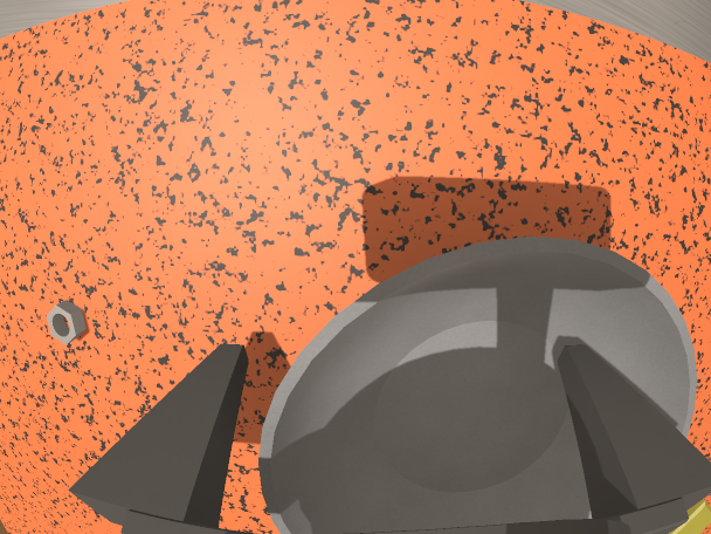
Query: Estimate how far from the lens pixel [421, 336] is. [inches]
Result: roughly 4.6in
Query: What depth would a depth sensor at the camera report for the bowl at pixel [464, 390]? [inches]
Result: roughly 4.8in
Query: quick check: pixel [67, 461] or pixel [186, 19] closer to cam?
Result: pixel [186, 19]
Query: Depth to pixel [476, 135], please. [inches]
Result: roughly 4.3in
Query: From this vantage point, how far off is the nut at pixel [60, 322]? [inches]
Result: roughly 4.8in
